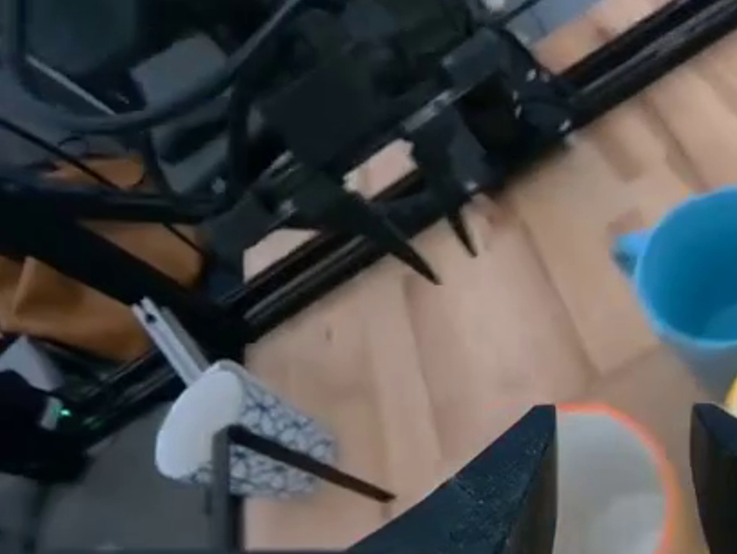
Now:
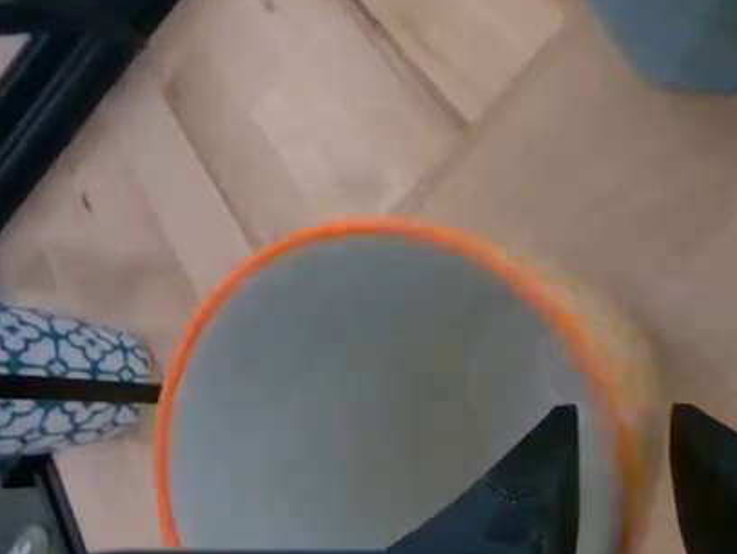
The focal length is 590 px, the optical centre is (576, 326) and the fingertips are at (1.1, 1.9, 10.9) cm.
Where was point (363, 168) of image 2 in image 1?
[518, 370]
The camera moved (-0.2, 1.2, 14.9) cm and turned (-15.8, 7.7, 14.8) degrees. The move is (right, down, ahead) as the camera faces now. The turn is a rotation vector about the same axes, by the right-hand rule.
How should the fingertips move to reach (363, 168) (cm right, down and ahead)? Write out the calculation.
Same point in image 1: (518, 370)
Lens distortion: small
Corrected for the turn = (518, 370) rotated by (15.8, -7.7, -14.8) degrees = (428, 231)
Shift in x = 428 - 363 = 65 px
Pixels from centre = 428 - 576 = -148 px
Depth = (focal length * move right - pixels from centre * move ahead) / shift = (590 * (-0.2) - (-148) * 14.9) / 65 = (-118 - (-2205.2)) / 65 = 2087.2 / 65 = 32.1 cm
Right of the camera = (x - centre x) * depth / focal length = (363 - 576) * 32.1 / 590 = -11.6 cm
Down from the camera = (y - centre y) * depth / focal length = (168 - 326) * 32.1 / 590 = -8.6 cm
From the fingertips = (right, down, depth) - fingertips = (-11.6, -8.6, 32.1) - (1.1, 1.9, 10.9) = (-12.7, -10.5, 21.2) cm
If I closed now, would that point be between the fingertips? no
